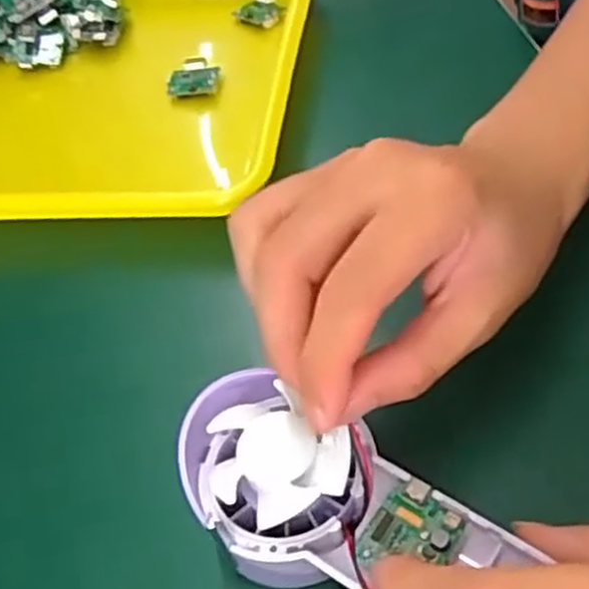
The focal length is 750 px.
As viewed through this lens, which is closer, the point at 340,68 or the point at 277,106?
the point at 277,106

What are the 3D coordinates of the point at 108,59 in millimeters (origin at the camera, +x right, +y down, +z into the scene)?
(-120, -156, 522)

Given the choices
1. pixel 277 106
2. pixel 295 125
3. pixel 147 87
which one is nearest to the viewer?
pixel 277 106

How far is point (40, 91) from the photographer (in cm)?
50.0

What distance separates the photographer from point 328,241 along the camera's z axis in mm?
232

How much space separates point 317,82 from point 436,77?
0.076 m

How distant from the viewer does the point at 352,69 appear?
468 millimetres

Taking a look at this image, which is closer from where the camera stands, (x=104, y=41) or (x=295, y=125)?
(x=295, y=125)

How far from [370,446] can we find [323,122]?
0.827 feet

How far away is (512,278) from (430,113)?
0.243 metres

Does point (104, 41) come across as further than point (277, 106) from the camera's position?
Yes

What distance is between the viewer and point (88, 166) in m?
0.481

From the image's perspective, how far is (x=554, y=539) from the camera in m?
0.236

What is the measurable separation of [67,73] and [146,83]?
0.159 ft

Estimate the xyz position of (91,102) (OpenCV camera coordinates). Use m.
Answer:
(-0.126, -0.123, 0.502)

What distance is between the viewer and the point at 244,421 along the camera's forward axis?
0.263m

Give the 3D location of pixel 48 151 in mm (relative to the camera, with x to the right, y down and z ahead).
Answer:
(-145, -86, 481)

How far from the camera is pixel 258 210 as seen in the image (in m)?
0.243

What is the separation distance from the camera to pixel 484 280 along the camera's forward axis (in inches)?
9.74

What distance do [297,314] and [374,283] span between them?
28 millimetres

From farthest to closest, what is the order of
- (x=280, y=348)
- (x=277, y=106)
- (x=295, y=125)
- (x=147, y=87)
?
1. (x=147, y=87)
2. (x=295, y=125)
3. (x=277, y=106)
4. (x=280, y=348)

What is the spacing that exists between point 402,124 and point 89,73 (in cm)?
20.7

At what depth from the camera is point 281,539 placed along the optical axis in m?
0.253
